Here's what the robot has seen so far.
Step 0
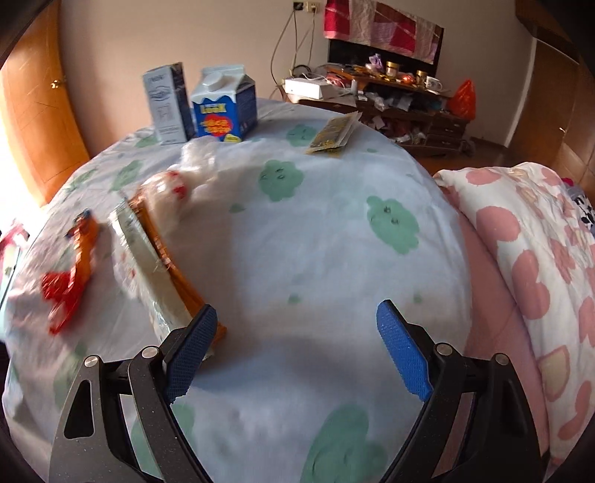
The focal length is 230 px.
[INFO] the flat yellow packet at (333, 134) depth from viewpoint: 268 millimeters
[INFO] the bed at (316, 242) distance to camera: 175 millimeters
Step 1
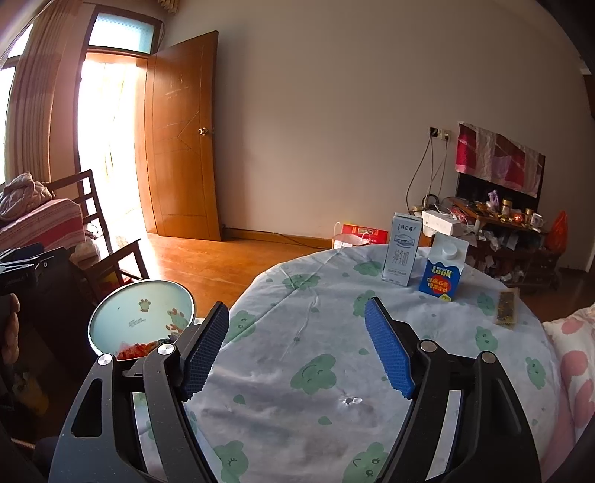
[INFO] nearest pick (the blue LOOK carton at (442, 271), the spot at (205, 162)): The blue LOOK carton at (442, 271)
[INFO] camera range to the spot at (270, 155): 1719 millimeters
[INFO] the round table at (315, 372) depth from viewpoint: 245 millimeters
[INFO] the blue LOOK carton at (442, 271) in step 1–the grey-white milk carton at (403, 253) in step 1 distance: 85 millimeters
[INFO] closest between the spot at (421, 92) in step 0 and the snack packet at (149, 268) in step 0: The snack packet at (149, 268) in step 0
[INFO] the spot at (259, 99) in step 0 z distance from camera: 403 millimeters
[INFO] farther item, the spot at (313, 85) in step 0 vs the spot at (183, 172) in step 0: The spot at (313, 85) in step 0
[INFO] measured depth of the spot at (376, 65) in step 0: 1099 millimeters
